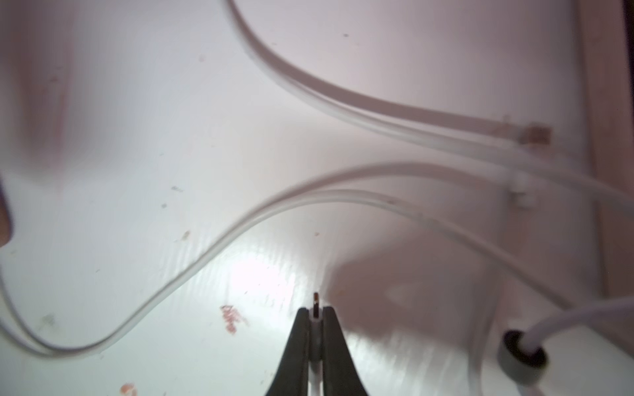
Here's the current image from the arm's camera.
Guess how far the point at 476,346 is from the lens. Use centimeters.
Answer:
9.6 cm
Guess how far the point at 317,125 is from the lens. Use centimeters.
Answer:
10.5 cm
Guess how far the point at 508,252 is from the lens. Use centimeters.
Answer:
9.1 cm
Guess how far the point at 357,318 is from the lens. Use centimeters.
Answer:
10.7 cm
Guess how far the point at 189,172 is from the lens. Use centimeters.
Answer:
12.2 cm
